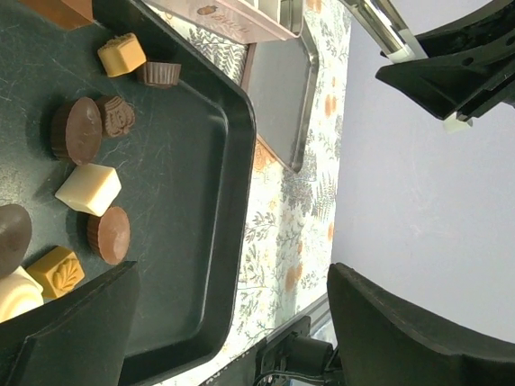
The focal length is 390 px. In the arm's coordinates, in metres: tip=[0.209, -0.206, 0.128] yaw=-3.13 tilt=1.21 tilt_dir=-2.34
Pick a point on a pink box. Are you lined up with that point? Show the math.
Pink box: pixel (233, 18)
Going straight down, the gripper lands at: (34, 239)
Offset right in the picture ≈ 0.154 m
Offset up in the picture ≈ 0.152 m
Picture right, in the arm's axes = (cos(yaw), sin(yaw)) = (cos(-3.13), sin(-3.13)) = (-1.000, -0.012)
Picture up, in the arm's axes = (-sin(yaw), cos(yaw)) = (0.012, -1.000)
Move = offset right × picture right + offset up × picture up = 0.154 × (-1.000, -0.012) + 0.152 × (0.012, -1.000) = (-0.152, -0.154) m
Goal = tip + move = (0.209, -0.206) + (-0.152, -0.154) = (0.057, -0.360) m
Length of the move = √((-0.152)² + (-0.154)²) = 0.216 m
Lined up (within 0.02 m)? 0.216 ≥ 0.02, so no
